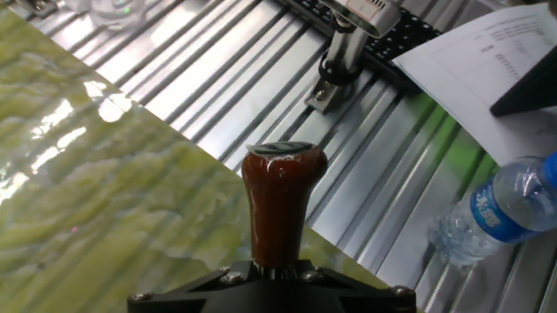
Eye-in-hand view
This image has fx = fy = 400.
| nearer the camera, the point at (299, 20) or the point at (187, 262) | The point at (187, 262) |
| estimated depth of the point at (208, 266) | 39.6 centimetres |
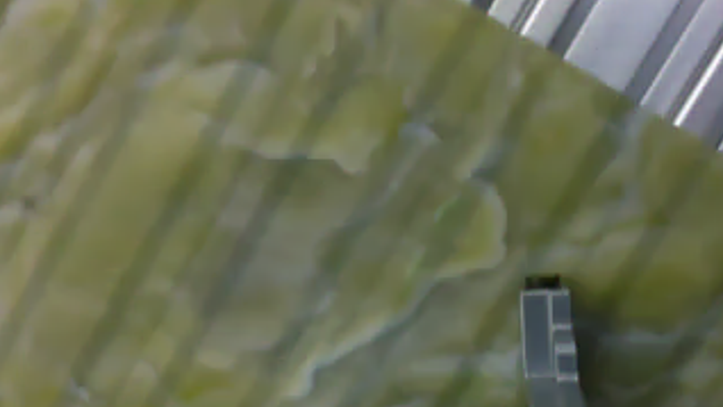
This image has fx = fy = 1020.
| estimated depth of the point at (405, 371) | 48.2 centimetres |
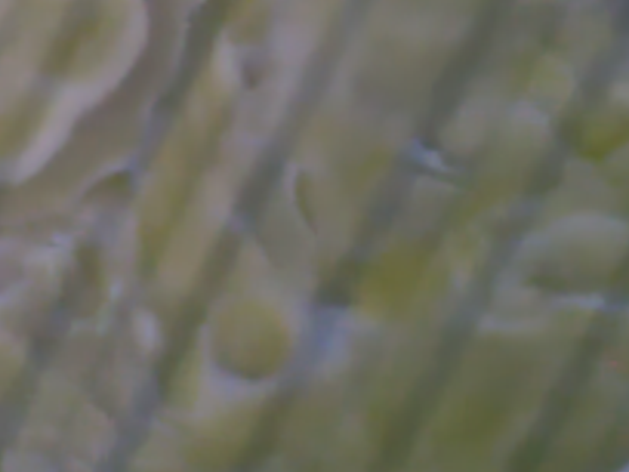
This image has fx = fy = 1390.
| estimated depth of the point at (565, 347) | 48.3 centimetres |
